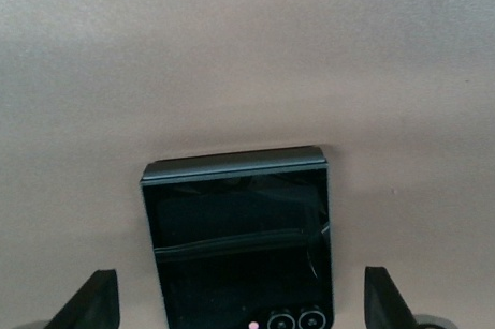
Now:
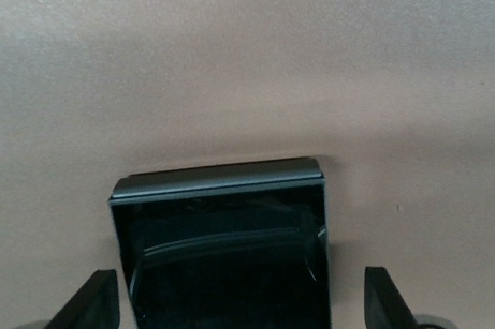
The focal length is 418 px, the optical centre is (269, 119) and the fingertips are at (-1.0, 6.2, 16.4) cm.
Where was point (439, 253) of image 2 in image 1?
[430, 233]
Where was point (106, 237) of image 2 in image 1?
[137, 215]
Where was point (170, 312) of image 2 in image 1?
[191, 282]
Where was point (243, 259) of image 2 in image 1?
[256, 235]
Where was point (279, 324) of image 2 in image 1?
[287, 293]
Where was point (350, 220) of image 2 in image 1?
[350, 202]
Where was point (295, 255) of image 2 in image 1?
[302, 233]
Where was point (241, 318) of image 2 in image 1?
[253, 288]
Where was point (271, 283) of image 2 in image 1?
[280, 256]
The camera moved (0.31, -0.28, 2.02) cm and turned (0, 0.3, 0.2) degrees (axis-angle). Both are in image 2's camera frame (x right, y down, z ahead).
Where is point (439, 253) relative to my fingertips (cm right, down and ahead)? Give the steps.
In image 1: (430, 233)
Lens distortion: small
Corrected for the turn = (430, 233) rotated by (0, -0.3, -0.2) degrees = (428, 232)
Shift in y = 232 - 253 = -21 px
Pixels from centre = 232 - 119 = 113 px
Depth = (focal length * move down - pixels from centre * move ahead) / shift = (418 * (-0.28) - 113 * 2.02) / (-21) = (-117.04 - 228.26) / (-21) = -345.3 / (-21) = 16.4 cm
Right of the camera = (x - centre x) * depth / focal length = (439 - 269) * 16.4 / 418 = 6.7 cm
Down from the camera = (y - centre y) * depth / focal length = (253 - 119) * 16.4 / 418 = 5.3 cm
From the fingertips = (right, down, depth) - fingertips = (6.7, 5.3, 16.4) - (-1.0, 6.2, 16.4) = (7.7, -0.9, 0.0) cm
Between the fingers? no
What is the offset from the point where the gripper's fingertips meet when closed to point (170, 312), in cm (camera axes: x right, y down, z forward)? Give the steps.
In image 1: (191, 282)
Lens distortion: small
Corrected for the turn = (191, 282) rotated by (0, -0.3, -0.2) degrees = (189, 282)
Shift in y = 282 - 312 = -30 px
Pixels from centre = 282 - 119 = 163 px
Depth = (focal length * move down - pixels from centre * move ahead) / shift = (418 * (-0.28) - 163 * 2.02) / (-30) = (-117.04 - 329.26) / (-30) = -446.3 / (-30) = 14.9 cm
Right of the camera = (x - centre x) * depth / focal length = (170 - 269) * 14.9 / 418 = -3.5 cm
Down from the camera = (y - centre y) * depth / focal length = (312 - 119) * 14.9 / 418 = 6.9 cm
From the fingertips = (right, down, depth) - fingertips = (-3.5, 6.9, 14.9) - (-1.0, 6.2, 16.4) = (-2.5, 0.7, -1.5) cm
Between the fingers? maybe
